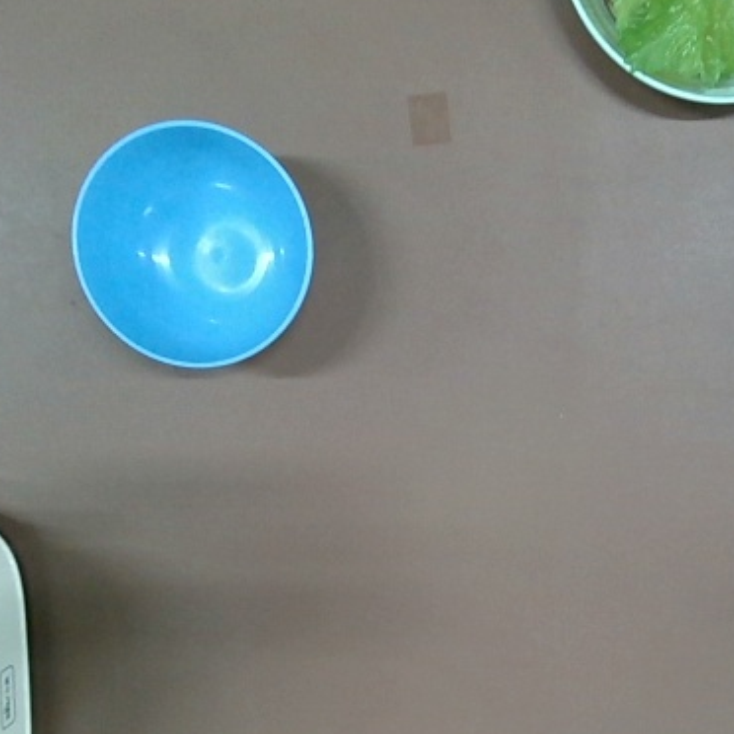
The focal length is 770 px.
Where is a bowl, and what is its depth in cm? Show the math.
Position in the image: (192, 231)
Endpoints: (192, 121), (192, 366)
Size in pixels = 366 - 121 = 245 px
True size: about 13.5 cm
Distance = focal length * true size / size in pixels = 770 * 13.5 / 245 = 42.4 cm
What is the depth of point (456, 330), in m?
0.490
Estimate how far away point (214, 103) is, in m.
0.465
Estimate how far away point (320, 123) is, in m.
0.467
